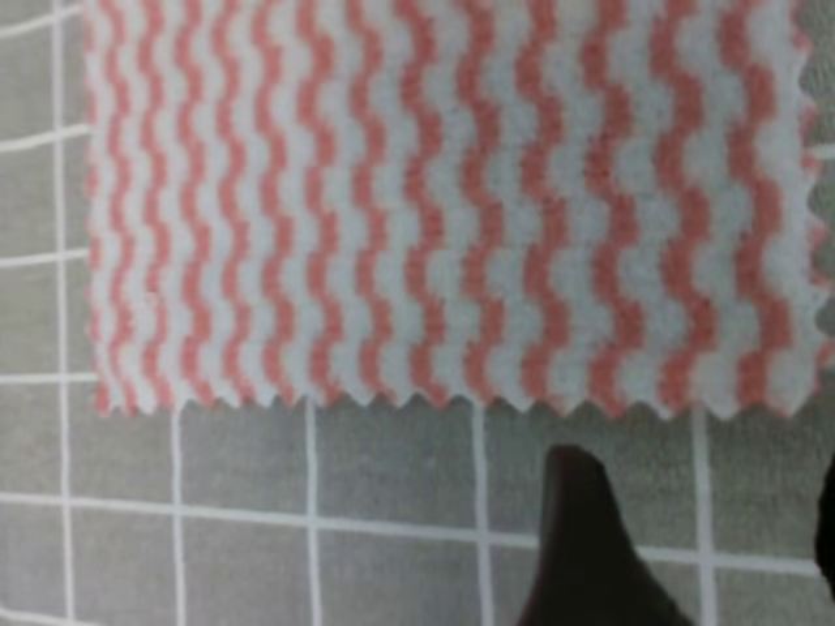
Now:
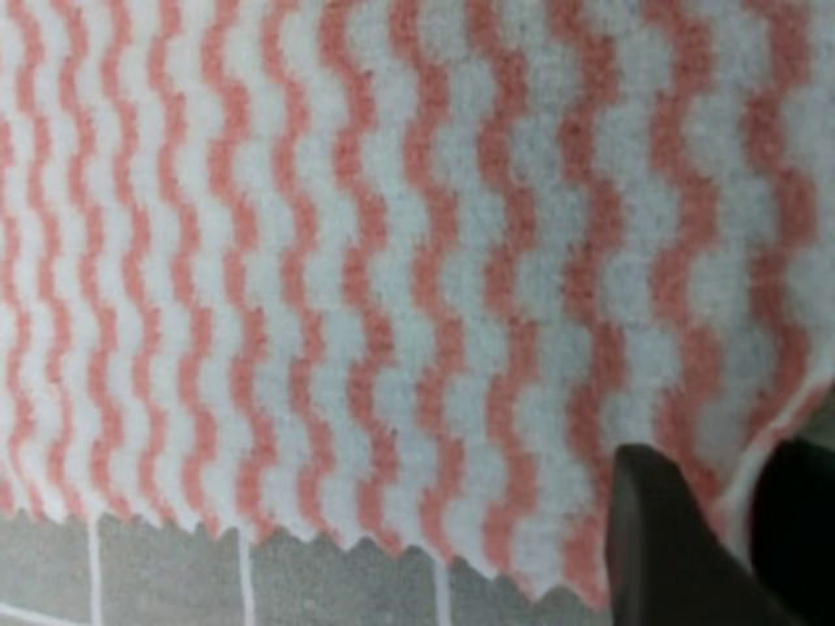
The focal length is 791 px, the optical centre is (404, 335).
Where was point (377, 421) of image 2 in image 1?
[429, 294]
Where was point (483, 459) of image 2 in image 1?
[516, 315]
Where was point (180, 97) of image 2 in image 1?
[276, 49]
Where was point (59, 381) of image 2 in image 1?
[156, 291]
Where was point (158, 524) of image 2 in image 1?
[237, 404]
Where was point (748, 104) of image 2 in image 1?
[724, 16]
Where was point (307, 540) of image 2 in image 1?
[364, 404]
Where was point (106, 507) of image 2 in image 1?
[191, 394]
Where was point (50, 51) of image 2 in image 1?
[168, 22]
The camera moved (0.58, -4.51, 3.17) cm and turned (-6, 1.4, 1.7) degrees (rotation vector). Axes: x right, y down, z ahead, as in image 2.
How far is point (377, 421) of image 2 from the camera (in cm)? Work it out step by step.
Match in image 1: (429, 294)
Lens distortion: small
Without the rotation = (429, 294) rotated by (6, -1.4, -1.7) degrees = (407, 210)
Shift in y = 210 − 421 = -211 px
Pixels from centre = 210 − 335 = -125 px
Depth = (focal length × move down − pixels from centre × move ahead) ÷ shift = (791 × (-4.51) − (-125) × 3.17) ÷ (-211) = (-3567.41 − (-396.25)) ÷ (-211) = -3171.16 ÷ (-211) = 15.0 cm
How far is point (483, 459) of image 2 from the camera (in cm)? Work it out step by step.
Match in image 1: (516, 315)
Lens distortion: small
Without the rotation = (516, 315) rotated by (6, -1.4, -1.7) degrees = (495, 229)
Shift in y = 229 − 459 = -230 px
Pixels from centre = 229 − 335 = -106 px
Depth = (focal length × move down − pixels from centre × move ahead) ÷ shift = (791 × (-4.51) − (-106) × 3.17) ÷ (-230) = (-3567.41 − (-336.02)) ÷ (-230) = -3231.39 ÷ (-230) = 14.0 cm
